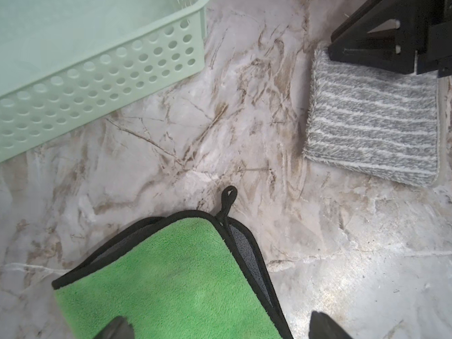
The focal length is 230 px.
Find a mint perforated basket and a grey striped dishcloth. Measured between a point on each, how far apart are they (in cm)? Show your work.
Mint perforated basket: at (22, 60), depth ≈ 26.5 cm
Grey striped dishcloth: at (373, 125), depth ≈ 23.7 cm
Difference in the image plane ≈ 39.7 cm
Depth difference = 26.5 - 23.7 = 2.8 cm
Distance = √(difference in the image plane² + depth difference²) = √(39.7² + 2.8²) = 39.8 cm
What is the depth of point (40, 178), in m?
0.245
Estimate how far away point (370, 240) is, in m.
0.230
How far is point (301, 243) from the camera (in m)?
0.231
